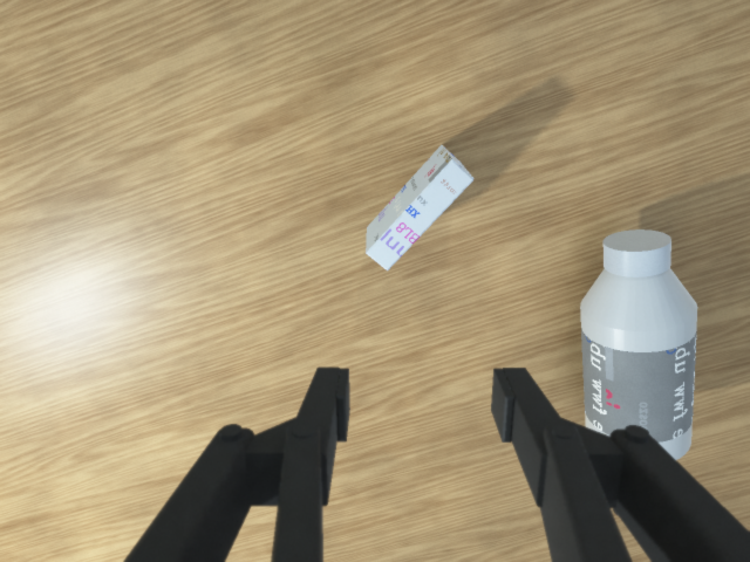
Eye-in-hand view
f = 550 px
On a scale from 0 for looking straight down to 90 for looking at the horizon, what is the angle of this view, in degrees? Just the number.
22
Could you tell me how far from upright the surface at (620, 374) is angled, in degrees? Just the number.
51
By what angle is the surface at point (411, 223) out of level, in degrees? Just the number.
0
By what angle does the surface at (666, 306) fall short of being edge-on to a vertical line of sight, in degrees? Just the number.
57
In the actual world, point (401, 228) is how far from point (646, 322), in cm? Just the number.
12.3
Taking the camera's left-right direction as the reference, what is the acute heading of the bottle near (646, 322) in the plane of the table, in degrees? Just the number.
80
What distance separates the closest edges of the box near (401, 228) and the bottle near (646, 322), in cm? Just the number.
7.8
